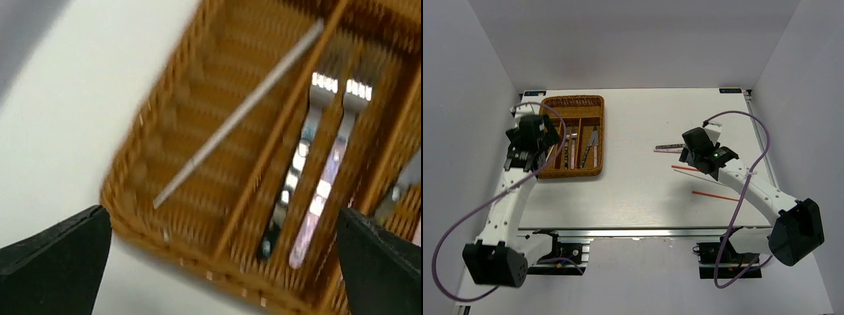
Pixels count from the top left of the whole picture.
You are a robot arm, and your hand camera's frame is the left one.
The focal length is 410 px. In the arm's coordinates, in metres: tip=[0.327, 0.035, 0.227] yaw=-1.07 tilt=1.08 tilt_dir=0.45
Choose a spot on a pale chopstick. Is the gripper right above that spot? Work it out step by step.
Pale chopstick: pixel (240, 109)
Going straight down, the gripper lands at: (210, 236)
Gap right in the image ≈ 0.026 m
Gap up in the image ≈ 0.114 m
Image right, in the arm's axes = (cos(yaw), sin(yaw)) = (cos(-1.07), sin(-1.07)) = (0.480, -0.877)
Image up, in the arm's axes = (-sin(yaw), cos(yaw)) = (0.877, 0.480)
Move = gap right · image right + gap up · image up = 0.026 · (0.480, -0.877) + 0.114 · (0.877, 0.480) = (0.112, 0.032) m
New position = tip + move = (0.327, 0.035) + (0.112, 0.032) = (0.439, 0.067) m
Length of the move = √(0.112² + 0.032²) = 0.116 m
Lined up (within 0.02 m)? 0.116 ≥ 0.02, so no
